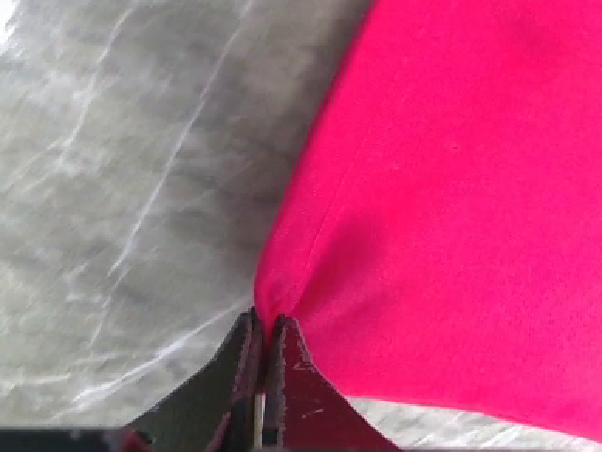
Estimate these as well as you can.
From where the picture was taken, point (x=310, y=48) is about 14.1 cm away.
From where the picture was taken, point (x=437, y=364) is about 18.0 cm away.
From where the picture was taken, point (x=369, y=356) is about 17.1 cm away.
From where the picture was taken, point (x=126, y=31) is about 12.9 cm away.
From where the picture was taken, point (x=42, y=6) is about 12.3 cm away.
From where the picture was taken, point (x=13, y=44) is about 12.5 cm away.
